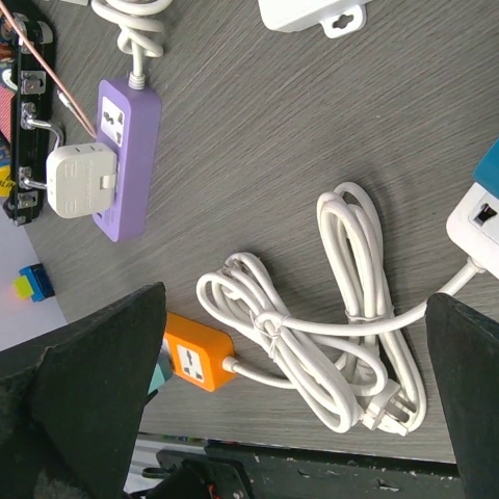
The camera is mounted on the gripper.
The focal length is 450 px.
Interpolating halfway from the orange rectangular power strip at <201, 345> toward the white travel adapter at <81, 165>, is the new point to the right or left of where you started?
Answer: left
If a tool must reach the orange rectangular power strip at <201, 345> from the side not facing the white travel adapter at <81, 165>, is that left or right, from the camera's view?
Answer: right
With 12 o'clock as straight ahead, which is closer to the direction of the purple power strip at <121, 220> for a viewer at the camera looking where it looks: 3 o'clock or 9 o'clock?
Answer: 9 o'clock
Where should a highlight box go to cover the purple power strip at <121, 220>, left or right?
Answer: left
